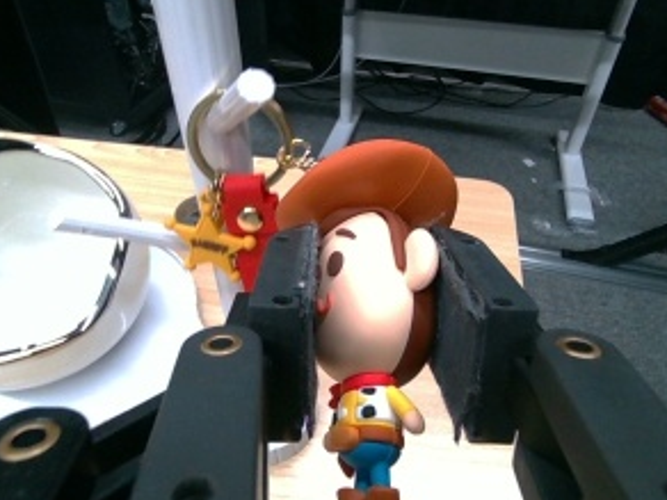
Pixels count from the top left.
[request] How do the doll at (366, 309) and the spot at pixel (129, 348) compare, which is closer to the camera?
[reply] The doll at (366, 309)
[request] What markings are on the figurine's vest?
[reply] Black patches on white
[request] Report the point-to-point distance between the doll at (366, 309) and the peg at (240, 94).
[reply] About 2.6 inches
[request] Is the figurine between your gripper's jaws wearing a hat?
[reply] Yes, it is
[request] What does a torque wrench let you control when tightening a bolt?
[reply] How much turning force is applied
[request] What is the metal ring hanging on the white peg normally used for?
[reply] Holding keys
